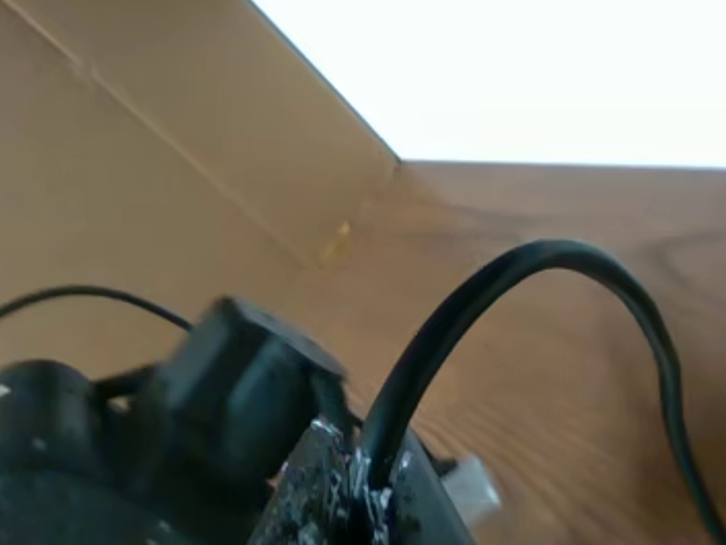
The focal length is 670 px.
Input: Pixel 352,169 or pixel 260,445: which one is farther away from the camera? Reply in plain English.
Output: Pixel 352,169, it's more distant.
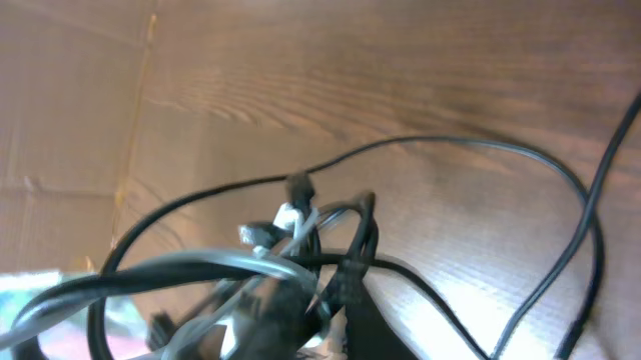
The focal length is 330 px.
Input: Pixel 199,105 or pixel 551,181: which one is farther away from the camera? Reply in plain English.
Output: Pixel 199,105, it's more distant.
